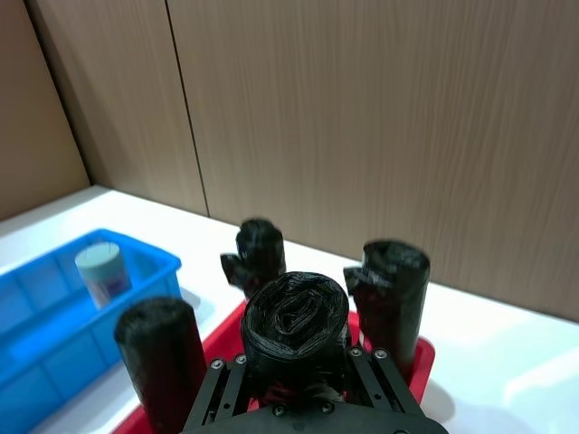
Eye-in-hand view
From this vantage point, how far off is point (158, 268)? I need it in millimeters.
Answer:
About 447 mm
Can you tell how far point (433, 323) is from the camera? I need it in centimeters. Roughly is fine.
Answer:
About 41 cm
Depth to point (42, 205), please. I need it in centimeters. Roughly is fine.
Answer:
About 77 cm
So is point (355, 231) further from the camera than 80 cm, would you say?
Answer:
No
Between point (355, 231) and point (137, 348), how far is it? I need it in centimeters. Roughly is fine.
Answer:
About 36 cm
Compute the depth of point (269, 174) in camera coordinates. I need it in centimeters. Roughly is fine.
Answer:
About 54 cm
